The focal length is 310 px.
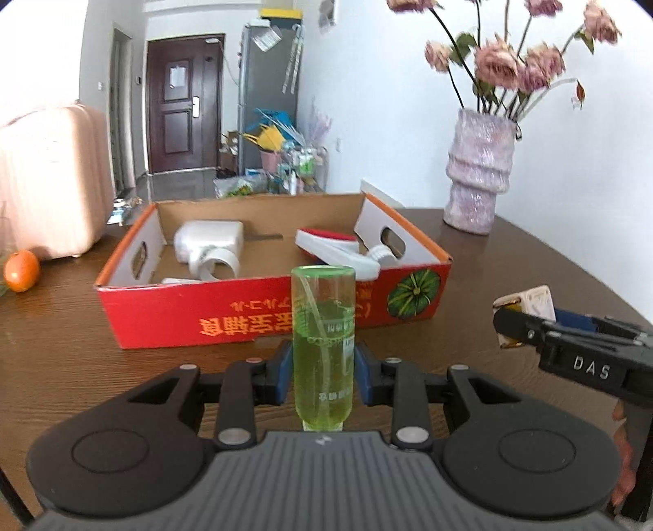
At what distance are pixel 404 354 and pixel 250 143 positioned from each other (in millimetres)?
2866

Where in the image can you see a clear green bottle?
(323,347)

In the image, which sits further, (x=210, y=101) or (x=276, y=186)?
(x=210, y=101)

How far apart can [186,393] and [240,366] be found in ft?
0.077

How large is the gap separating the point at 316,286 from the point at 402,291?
0.610ft

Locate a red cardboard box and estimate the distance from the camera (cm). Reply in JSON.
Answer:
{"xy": [274, 315], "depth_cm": 25.7}

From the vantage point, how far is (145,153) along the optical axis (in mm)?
3757

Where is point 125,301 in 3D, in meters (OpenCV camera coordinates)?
(-0.163, 0.024, 0.210)

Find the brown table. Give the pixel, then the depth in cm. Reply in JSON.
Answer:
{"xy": [510, 262], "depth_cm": 47.2}

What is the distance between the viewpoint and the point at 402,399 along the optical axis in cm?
7.6

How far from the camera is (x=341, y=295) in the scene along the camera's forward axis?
4.61 inches

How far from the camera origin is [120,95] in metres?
2.655

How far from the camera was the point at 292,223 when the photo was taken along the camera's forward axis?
18.13 inches

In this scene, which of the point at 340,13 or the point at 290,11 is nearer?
the point at 340,13

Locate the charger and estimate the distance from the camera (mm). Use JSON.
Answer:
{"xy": [531, 300], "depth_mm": 176}

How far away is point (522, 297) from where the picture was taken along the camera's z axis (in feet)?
0.579

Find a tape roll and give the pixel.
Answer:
(216, 264)

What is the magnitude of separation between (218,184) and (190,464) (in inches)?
111.89

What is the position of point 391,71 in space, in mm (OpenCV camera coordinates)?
(295, -893, 1124)

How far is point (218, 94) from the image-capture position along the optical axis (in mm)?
3723

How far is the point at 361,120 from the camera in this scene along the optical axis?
1462 mm

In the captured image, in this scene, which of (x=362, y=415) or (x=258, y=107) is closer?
(x=362, y=415)
